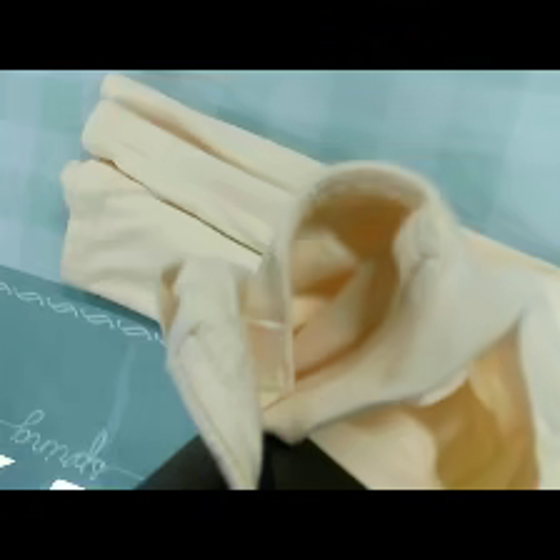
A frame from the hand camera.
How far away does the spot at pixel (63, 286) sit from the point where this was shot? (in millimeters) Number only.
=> 473
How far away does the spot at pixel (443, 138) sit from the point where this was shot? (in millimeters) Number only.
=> 367
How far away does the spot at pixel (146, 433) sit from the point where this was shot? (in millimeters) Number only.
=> 448
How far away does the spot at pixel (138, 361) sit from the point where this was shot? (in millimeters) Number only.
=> 452
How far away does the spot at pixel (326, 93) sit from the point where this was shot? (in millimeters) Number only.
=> 391
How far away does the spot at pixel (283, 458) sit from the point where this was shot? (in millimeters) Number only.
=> 150
